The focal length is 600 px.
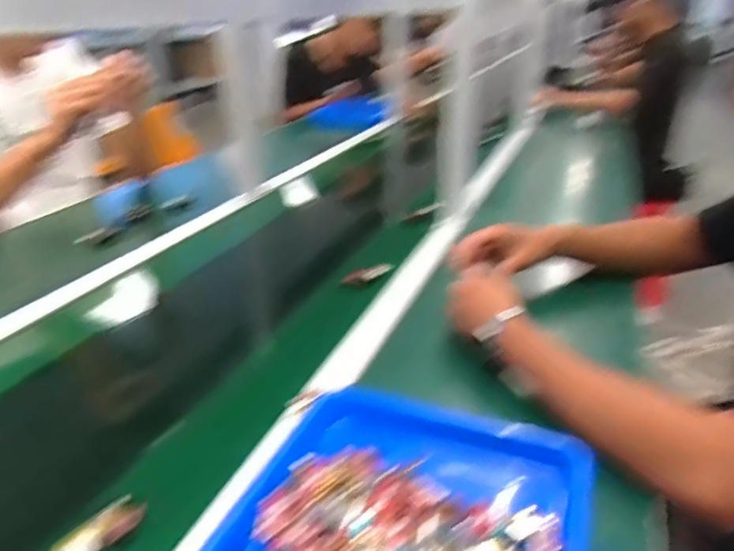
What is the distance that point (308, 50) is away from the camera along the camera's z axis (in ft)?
6.833

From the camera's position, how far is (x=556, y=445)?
51.1cm

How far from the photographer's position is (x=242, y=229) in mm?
1398

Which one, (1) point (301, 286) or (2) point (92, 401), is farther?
(1) point (301, 286)

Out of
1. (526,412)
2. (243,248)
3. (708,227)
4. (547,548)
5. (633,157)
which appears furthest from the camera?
(633,157)

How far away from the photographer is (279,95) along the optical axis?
7.202 feet

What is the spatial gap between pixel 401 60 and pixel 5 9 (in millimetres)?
1131

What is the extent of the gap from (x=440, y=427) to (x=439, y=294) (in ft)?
0.767

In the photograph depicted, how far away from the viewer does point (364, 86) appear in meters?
2.168

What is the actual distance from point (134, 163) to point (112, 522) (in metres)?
0.980

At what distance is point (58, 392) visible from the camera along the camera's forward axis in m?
1.078

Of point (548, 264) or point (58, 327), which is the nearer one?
point (548, 264)

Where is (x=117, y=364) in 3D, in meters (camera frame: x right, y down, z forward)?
(-0.465, 0.166, 1.129)

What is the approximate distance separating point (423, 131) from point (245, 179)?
2.635 ft

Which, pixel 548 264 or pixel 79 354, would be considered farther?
pixel 79 354

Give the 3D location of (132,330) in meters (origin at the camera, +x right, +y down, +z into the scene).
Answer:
(-0.441, 0.103, 1.135)

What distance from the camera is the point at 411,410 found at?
56.3 centimetres

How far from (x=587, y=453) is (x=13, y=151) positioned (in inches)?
36.59

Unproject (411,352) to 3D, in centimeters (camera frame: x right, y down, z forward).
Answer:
(5.7, 9.9, 77.7)

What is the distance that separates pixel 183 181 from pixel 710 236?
1062mm

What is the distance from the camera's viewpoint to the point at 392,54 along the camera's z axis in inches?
77.93

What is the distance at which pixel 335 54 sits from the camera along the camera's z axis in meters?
2.060

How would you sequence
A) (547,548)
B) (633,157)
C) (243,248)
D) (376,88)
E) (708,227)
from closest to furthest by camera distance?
(547,548) < (708,227) < (243,248) < (633,157) < (376,88)
